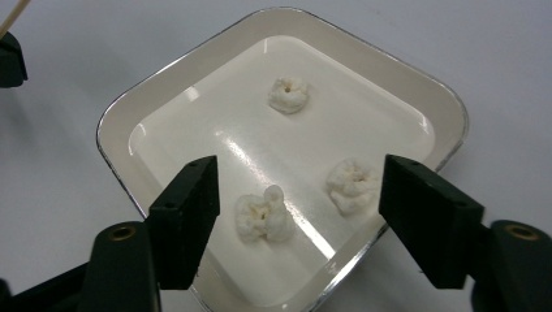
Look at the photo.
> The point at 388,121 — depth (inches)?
6.0in from the camera.
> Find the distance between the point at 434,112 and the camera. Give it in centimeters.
Approximately 14.6cm.
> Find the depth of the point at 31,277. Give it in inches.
It's about 5.2in away.
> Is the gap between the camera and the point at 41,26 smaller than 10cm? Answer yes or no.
no
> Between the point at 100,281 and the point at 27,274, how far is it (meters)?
Around 0.125m.
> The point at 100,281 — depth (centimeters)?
About 5.0cm from the camera.
